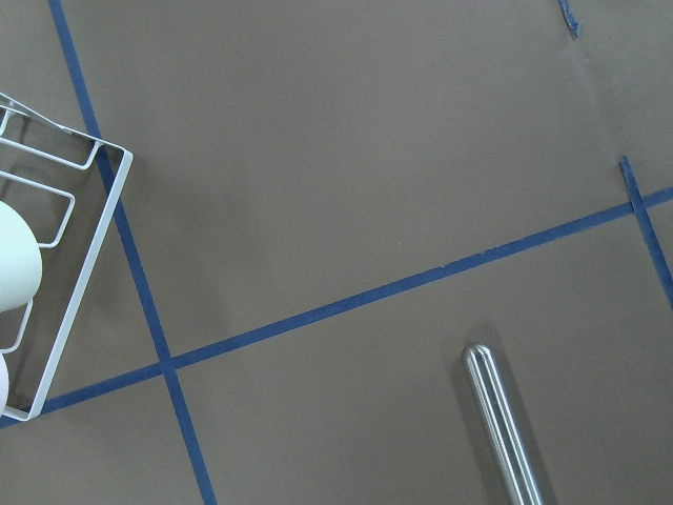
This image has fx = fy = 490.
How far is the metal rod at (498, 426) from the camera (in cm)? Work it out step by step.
True size ≈ 2.2 cm
Edge pixels: (487, 430), (514, 421)
Size in the image = √((514 − 487)² + (430 − 421)²) = 28 px
Distance from the camera = focal length × true size ÷ size in the image = 490 × 2.2 ÷ 28 = 38.5 cm
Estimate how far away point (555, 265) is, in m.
0.392
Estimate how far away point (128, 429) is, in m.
0.387
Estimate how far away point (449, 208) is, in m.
0.395
